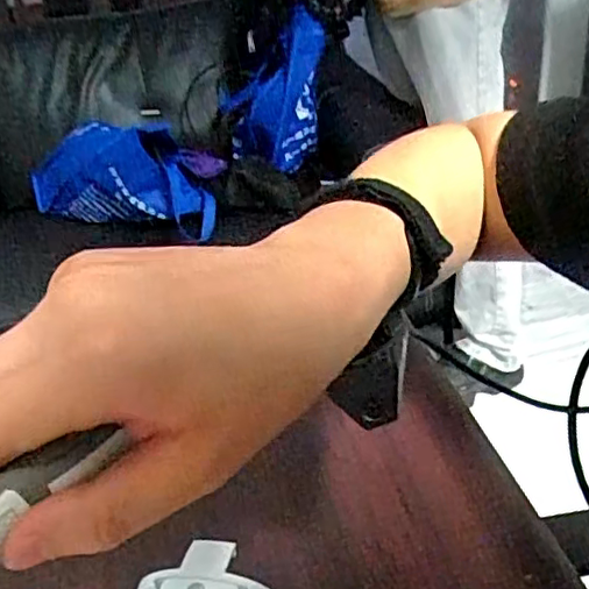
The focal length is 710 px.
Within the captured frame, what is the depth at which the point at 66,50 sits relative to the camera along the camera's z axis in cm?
161.0

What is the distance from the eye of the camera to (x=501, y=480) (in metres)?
0.399

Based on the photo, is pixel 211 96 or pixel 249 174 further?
pixel 211 96

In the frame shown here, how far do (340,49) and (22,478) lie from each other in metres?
1.397

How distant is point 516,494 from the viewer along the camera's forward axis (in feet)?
1.286

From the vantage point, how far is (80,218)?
5.313ft

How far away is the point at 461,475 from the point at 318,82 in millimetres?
1226

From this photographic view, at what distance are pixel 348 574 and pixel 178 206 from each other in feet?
3.995

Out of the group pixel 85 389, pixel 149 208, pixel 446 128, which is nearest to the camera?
pixel 85 389

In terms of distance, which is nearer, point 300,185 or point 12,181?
point 300,185

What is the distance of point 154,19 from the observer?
4.841ft

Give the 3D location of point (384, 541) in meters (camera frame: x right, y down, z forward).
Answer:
(0.049, 0.135, 0.377)

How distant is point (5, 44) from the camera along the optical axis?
1744 mm

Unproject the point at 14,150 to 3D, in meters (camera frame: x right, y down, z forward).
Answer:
(-0.734, -0.376, 1.907)

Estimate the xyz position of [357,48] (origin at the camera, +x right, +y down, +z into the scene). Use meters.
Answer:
(0.133, -0.513, 1.497)

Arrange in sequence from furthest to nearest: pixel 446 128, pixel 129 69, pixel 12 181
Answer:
1. pixel 12 181
2. pixel 129 69
3. pixel 446 128

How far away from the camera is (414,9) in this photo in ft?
4.216

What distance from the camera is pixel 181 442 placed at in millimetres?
191

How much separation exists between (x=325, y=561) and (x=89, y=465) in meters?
0.210

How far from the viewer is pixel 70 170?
146.8 centimetres

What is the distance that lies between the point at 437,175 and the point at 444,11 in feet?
3.135

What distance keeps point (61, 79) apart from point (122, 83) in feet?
0.468

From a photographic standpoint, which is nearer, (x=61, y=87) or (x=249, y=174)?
(x=249, y=174)
